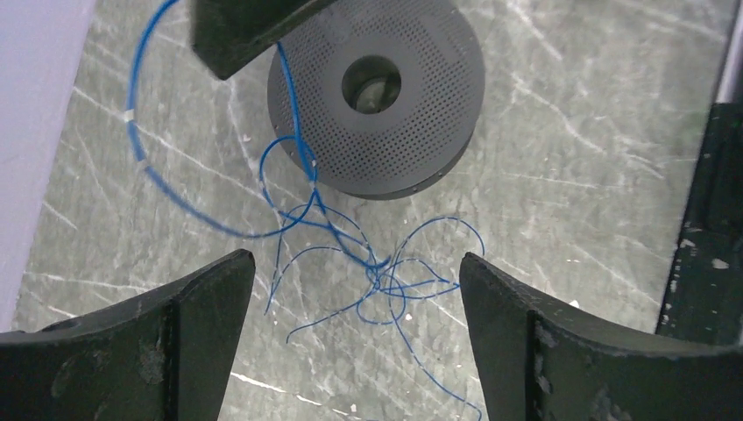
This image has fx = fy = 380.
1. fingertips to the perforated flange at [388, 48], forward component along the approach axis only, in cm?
25.1 cm
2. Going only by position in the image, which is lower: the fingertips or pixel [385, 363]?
pixel [385, 363]
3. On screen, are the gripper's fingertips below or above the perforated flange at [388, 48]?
below
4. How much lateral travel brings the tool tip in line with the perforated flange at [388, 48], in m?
right by 0.020 m
